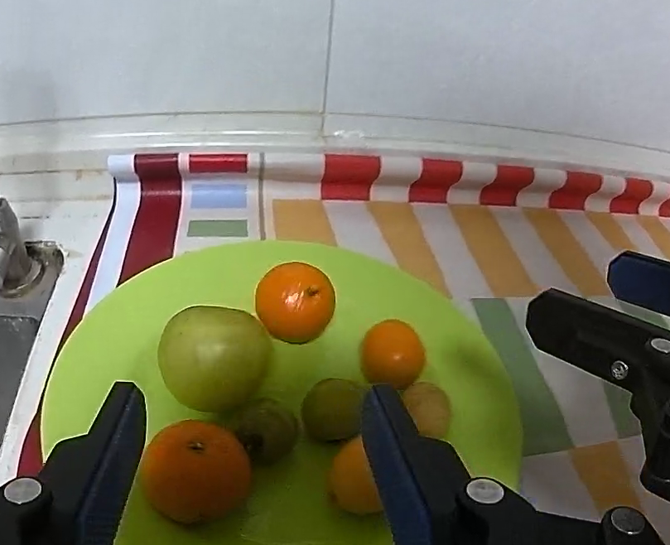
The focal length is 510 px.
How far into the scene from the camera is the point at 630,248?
15.59 inches

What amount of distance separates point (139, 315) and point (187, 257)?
0.050 metres

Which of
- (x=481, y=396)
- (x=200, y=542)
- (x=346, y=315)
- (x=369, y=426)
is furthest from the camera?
(x=346, y=315)

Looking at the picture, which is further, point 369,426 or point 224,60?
point 224,60

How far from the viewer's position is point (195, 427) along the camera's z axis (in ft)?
0.594

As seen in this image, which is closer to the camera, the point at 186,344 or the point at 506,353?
the point at 186,344

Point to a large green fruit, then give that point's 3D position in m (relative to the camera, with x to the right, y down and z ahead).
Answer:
[214, 369], at (-0.049, 0.040, 0.203)

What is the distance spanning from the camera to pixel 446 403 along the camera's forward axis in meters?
0.226

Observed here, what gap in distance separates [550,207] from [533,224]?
39 mm

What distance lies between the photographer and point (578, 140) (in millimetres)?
412

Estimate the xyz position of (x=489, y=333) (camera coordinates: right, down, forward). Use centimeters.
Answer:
(9.4, 3.6, 29.7)

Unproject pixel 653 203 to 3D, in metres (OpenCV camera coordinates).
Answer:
(0.327, -0.067, 0.442)

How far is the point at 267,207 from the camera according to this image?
370mm

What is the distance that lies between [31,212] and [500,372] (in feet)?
1.123

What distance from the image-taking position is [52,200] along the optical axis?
1.146ft

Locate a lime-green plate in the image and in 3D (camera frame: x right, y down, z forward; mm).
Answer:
[467, 365], at (69, 48, 254)

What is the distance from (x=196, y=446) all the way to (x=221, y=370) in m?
0.039

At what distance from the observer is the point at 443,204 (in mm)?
403

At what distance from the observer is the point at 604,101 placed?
390mm
